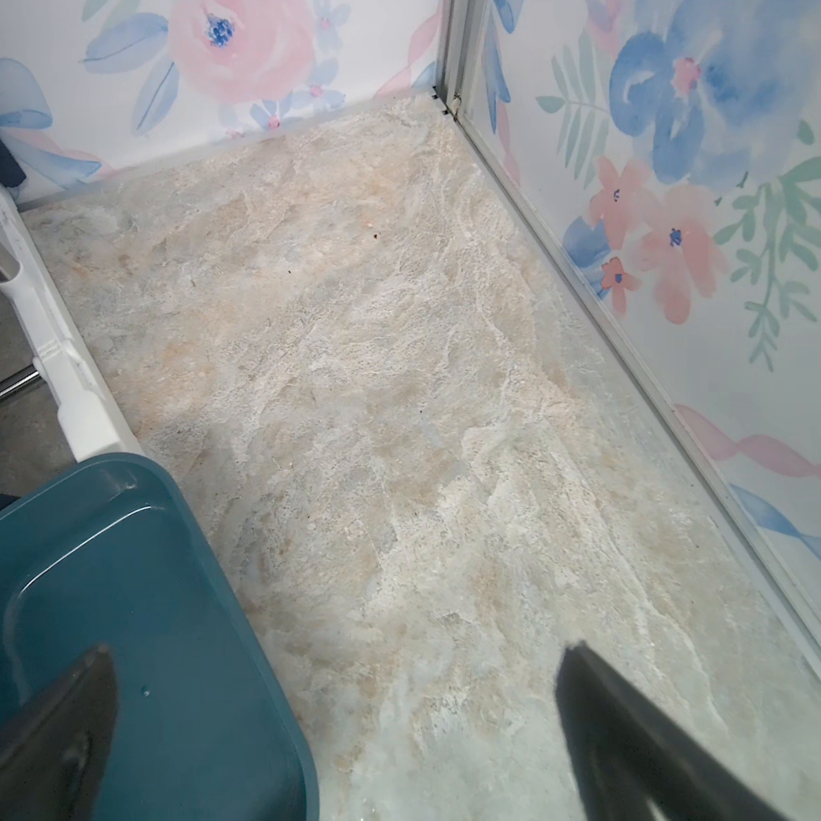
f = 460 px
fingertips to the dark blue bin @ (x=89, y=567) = 298 mm
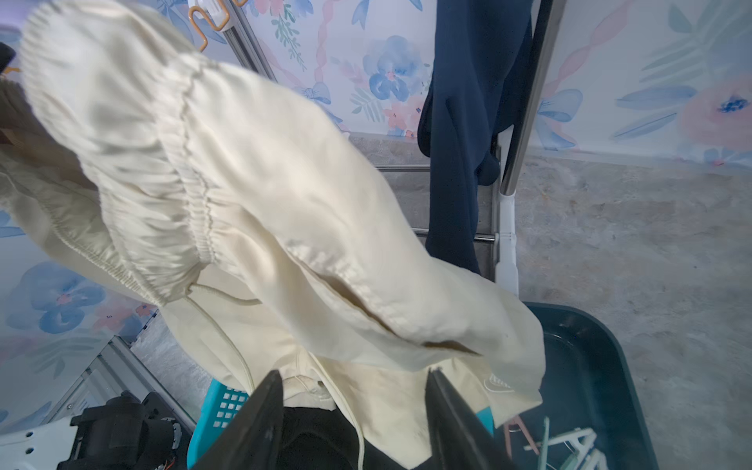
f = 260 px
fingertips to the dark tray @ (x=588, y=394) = 402 mm
